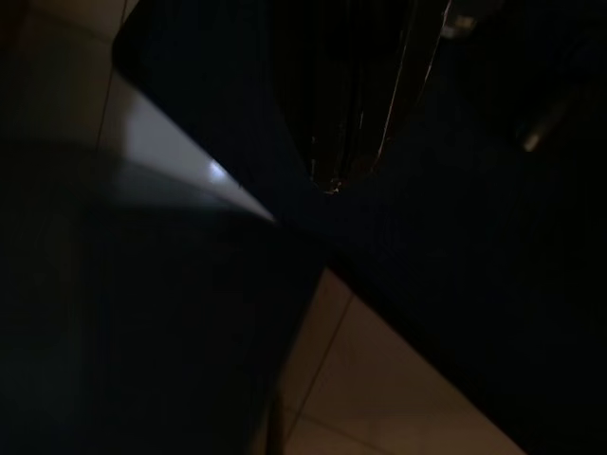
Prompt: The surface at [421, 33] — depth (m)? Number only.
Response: 0.065

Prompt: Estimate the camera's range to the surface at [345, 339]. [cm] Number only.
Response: 79.2

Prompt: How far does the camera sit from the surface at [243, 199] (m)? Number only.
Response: 0.748

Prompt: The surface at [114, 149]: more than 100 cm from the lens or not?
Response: No

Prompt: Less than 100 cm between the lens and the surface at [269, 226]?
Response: Yes

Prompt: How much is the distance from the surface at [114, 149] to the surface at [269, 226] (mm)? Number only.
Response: 359

